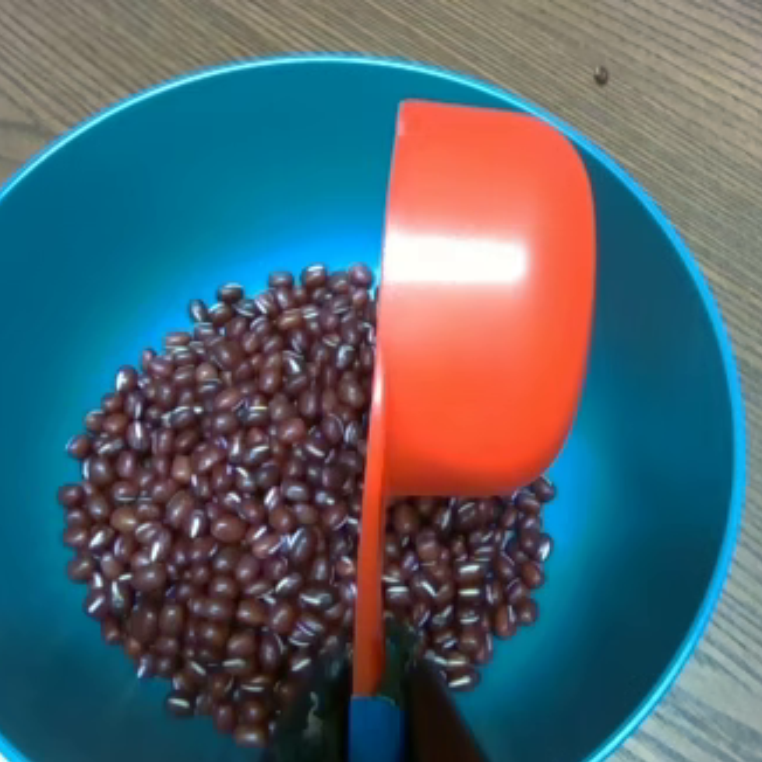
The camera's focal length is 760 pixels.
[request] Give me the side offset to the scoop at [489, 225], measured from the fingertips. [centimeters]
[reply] 1.2 centimeters to the right, roughly.
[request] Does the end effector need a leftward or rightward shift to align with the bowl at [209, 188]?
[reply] Left, judging by the image.
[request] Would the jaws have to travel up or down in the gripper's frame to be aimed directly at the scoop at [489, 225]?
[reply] Move the gripper up.
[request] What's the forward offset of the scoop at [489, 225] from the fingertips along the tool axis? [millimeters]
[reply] It's 28 millimeters.
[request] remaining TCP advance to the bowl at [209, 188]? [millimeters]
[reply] 129 millimeters in the pointing direction.
